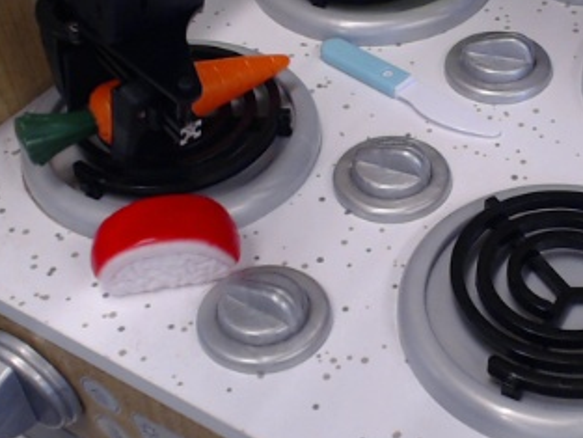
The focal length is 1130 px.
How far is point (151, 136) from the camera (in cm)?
48.4
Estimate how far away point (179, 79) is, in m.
0.434
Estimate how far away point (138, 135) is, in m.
0.458
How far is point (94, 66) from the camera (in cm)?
49.6
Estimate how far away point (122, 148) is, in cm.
47.5
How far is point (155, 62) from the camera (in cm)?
43.6
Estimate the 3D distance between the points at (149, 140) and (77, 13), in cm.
6.6
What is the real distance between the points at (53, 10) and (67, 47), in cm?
2.1
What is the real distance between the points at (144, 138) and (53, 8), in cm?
6.4
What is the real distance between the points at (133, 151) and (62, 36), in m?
0.055
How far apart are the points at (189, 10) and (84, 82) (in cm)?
7.7
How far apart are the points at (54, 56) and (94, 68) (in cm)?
2.5
